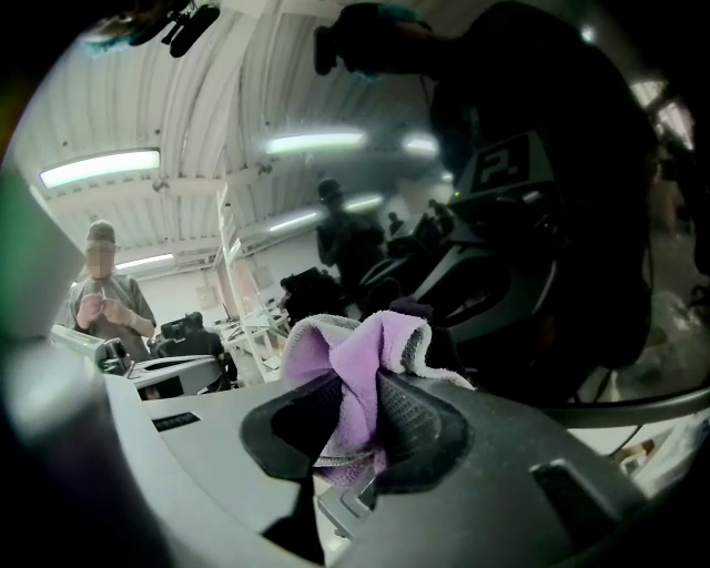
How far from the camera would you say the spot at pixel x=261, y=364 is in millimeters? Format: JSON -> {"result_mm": 1100}
